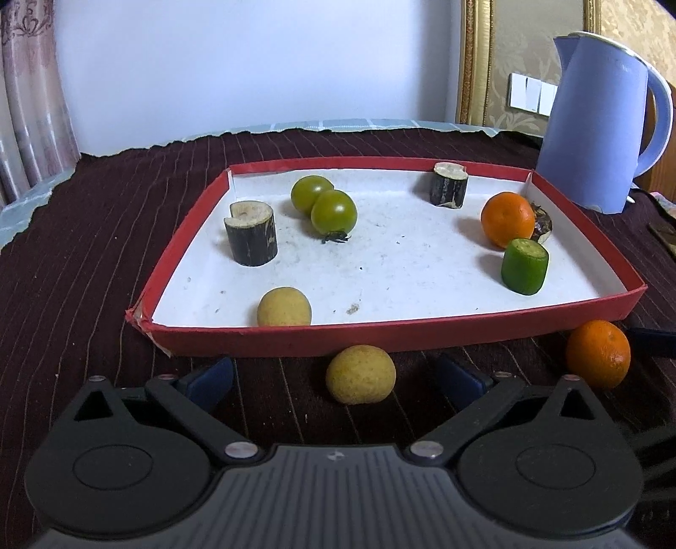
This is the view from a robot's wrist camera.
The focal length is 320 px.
Set the gripper width for the small yellow fruit at (362, 374): how wide is it?

about 30 millimeters

In the actual world, the small yellow fruit at (362, 374) is how far from the dark striped cloth at (88, 252)?

about 282 millimeters

camera to the small yellow fruit at (362, 374) distance pls

about 126 millimeters

